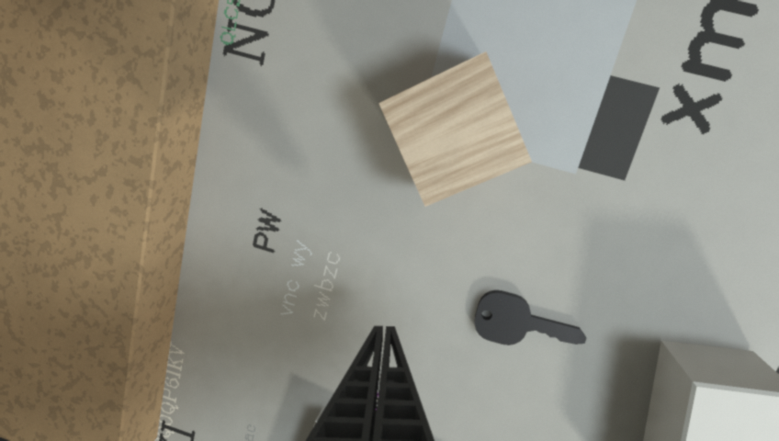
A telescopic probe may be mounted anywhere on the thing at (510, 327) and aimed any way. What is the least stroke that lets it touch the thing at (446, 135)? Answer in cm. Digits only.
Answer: 4
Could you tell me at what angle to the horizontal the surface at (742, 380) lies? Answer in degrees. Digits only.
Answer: 90
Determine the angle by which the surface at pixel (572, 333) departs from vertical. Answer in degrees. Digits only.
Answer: 89
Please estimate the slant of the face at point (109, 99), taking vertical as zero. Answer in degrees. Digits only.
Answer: 90
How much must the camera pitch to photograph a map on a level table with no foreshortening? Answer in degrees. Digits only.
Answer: 16
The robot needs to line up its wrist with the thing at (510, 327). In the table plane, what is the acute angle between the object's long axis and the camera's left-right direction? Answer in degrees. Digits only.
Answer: 12
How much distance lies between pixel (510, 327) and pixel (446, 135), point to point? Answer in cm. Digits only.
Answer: 8
